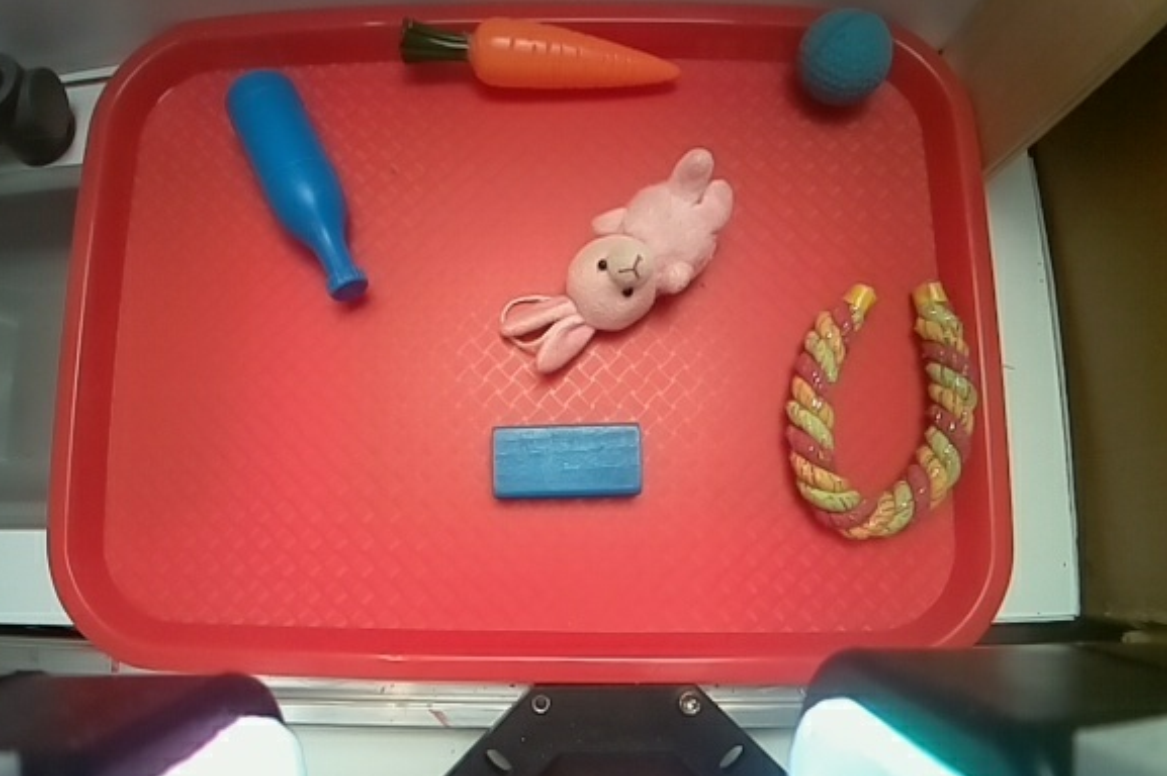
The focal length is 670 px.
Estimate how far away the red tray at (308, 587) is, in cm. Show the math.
Real size ≈ 42.4 cm
Edges: (63, 340), (995, 348)
Apparent size = √((995 − 63)² + (348 − 340)²) = 932 px
Depth = focal length × real size ÷ apparent size = 670 × 42.4 ÷ 932 = 30.5 cm
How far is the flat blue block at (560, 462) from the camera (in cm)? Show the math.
Real size ≈ 6.4 cm
Edges: (494, 464), (641, 460)
Apparent size = √((641 − 494)² + (464 − 460)²) = 147 px
Depth = focal length × real size ÷ apparent size = 670 × 6.4 ÷ 147 = 29.2 cm
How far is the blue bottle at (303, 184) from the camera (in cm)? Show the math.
Real size ≈ 3.4 cm
Edges: (267, 202), (335, 170)
Apparent size = √((335 − 267)² + (202 − 170)²) = 75 px
Depth = focal length × real size ÷ apparent size = 670 × 3.4 ÷ 75 = 30.4 cm
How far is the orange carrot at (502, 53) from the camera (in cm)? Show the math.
Real size ≈ 11.6 cm
Edges: (401, 53), (648, 53)
Apparent size = 648 − 401 = 247 px
Depth = focal length × real size ÷ apparent size = 670 × 11.6 ÷ 247 = 31.5 cm
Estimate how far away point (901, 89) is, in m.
0.307
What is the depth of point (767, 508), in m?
0.296
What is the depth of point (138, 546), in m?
0.301
